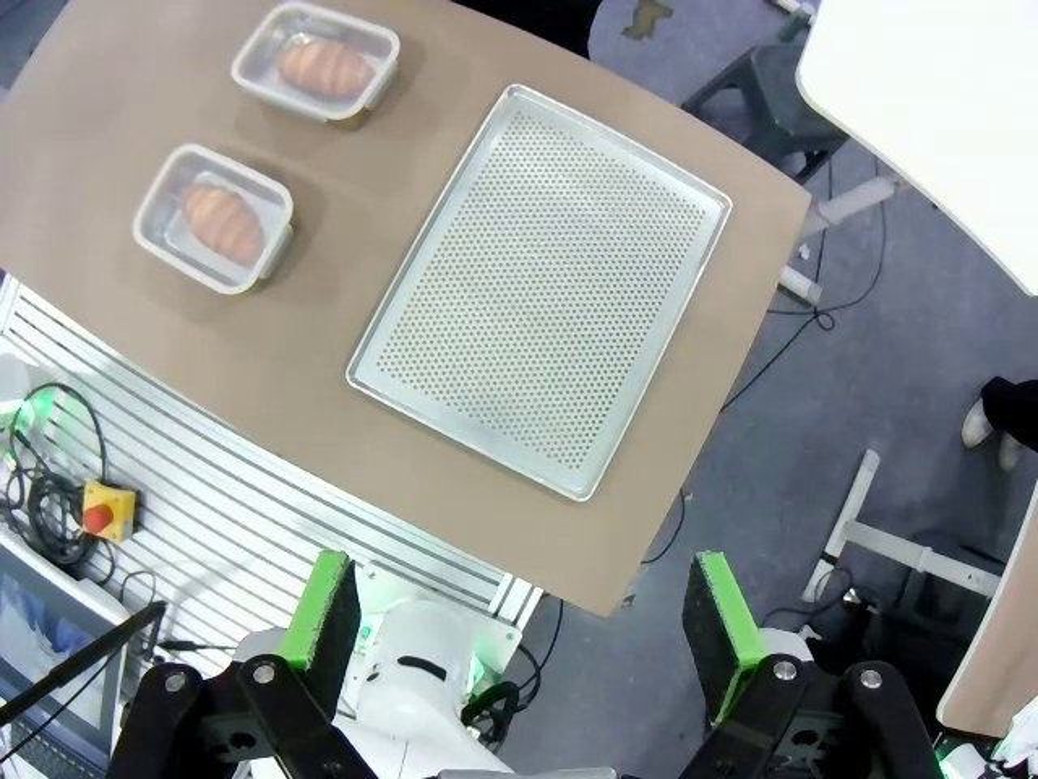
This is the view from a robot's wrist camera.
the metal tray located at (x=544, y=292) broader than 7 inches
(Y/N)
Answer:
Y.
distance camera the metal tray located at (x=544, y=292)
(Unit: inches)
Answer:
25.6 inches.
